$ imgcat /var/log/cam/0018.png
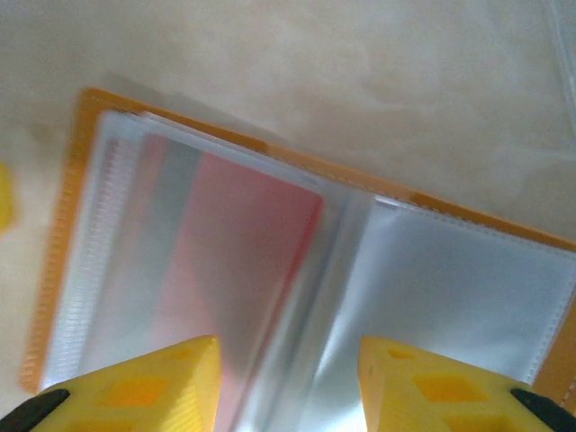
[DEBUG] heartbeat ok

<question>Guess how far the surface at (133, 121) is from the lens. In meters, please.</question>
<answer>0.100 m</answer>
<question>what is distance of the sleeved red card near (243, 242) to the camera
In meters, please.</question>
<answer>0.101 m</answer>
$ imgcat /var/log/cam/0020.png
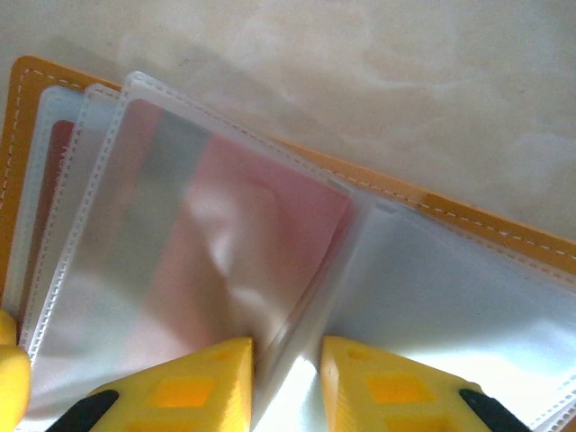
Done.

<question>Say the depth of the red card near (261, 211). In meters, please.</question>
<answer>0.080 m</answer>
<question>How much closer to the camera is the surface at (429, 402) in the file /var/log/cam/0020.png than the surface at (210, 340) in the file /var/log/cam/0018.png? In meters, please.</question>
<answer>0.025 m</answer>
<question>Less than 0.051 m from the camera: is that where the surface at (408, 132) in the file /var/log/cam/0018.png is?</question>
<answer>no</answer>
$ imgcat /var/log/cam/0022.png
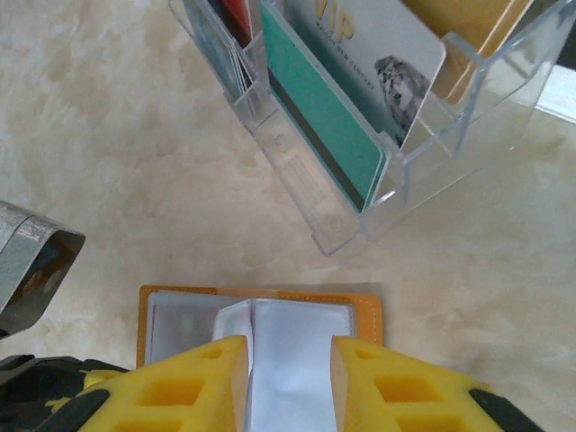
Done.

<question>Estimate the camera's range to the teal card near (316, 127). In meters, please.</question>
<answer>0.151 m</answer>
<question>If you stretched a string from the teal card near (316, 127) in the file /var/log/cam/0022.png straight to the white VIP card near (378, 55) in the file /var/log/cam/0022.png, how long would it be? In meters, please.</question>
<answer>0.047 m</answer>
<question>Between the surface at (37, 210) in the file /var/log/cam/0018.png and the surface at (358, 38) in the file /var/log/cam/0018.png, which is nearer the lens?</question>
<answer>the surface at (358, 38) in the file /var/log/cam/0018.png</answer>
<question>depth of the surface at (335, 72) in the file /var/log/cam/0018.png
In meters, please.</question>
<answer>0.100 m</answer>
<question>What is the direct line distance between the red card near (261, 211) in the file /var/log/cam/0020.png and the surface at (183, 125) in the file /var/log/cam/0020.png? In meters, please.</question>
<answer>0.025 m</answer>
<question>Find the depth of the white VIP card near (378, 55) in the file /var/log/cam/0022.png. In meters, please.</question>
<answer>0.109 m</answer>
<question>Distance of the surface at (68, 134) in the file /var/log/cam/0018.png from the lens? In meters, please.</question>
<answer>0.117 m</answer>
